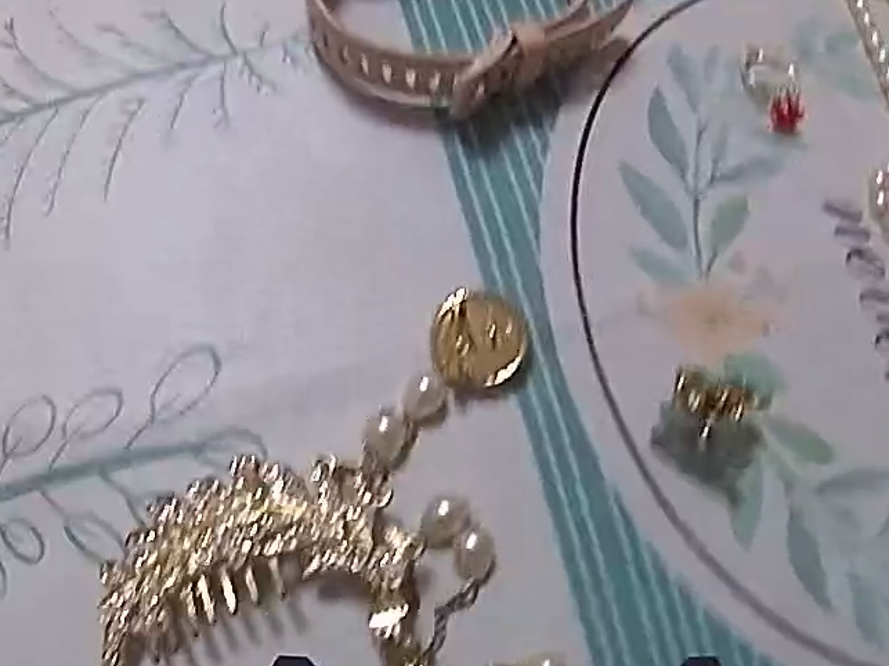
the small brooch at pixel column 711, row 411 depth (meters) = 0.162
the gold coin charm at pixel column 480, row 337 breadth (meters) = 0.019
